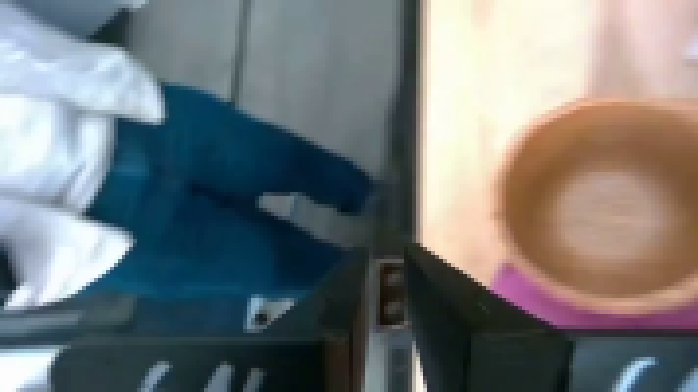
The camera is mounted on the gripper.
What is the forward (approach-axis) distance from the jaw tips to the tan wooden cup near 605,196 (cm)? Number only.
8.4

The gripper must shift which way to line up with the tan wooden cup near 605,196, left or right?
right

